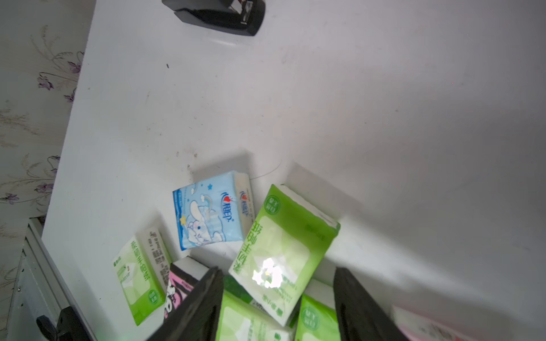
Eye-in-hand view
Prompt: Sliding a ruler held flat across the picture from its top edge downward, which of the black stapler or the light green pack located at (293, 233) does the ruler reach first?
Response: The black stapler

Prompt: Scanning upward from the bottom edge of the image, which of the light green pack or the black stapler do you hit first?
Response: The light green pack

